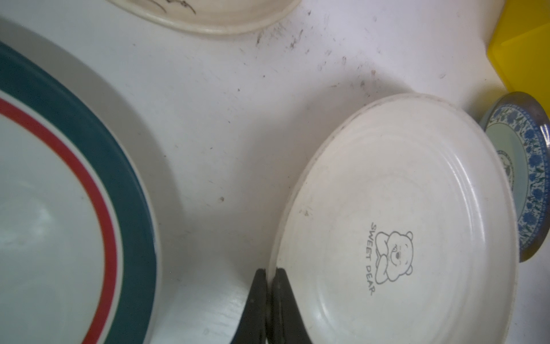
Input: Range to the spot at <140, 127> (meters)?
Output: 0.092 m
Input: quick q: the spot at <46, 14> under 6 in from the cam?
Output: yes
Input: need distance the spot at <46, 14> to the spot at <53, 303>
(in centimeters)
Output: 11.2 cm
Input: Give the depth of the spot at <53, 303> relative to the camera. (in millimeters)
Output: 77 mm
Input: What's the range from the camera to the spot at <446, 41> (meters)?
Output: 0.173 m
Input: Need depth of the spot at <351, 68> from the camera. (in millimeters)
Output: 137 mm
